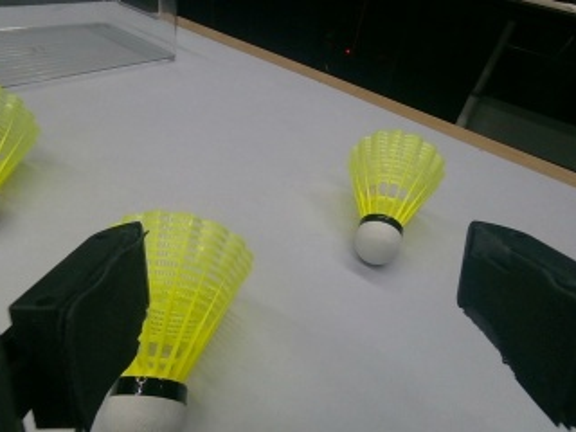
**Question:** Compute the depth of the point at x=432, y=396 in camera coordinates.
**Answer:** 17.8 centimetres.

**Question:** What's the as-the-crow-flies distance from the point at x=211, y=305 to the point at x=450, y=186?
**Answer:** approx 25.6 centimetres

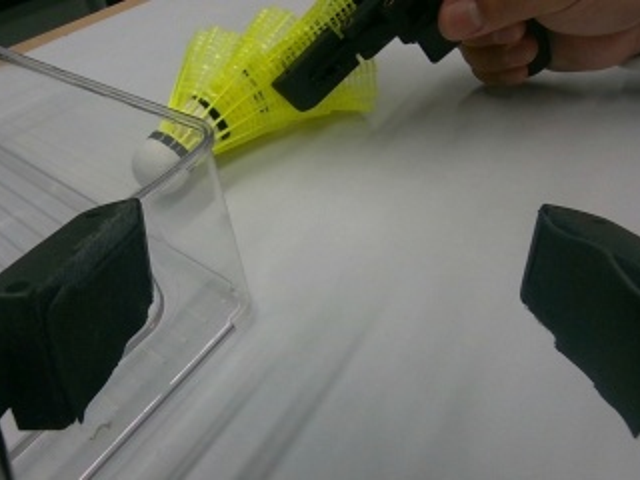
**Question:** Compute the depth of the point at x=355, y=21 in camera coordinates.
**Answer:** 20.2 centimetres.

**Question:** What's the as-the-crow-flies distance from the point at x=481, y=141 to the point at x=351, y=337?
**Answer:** approx 14.2 centimetres

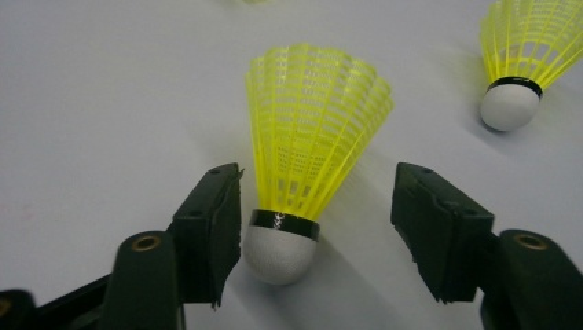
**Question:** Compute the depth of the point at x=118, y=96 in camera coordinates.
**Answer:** 16.6 centimetres.

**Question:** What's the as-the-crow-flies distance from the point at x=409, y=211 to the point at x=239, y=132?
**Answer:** approx 9.9 centimetres

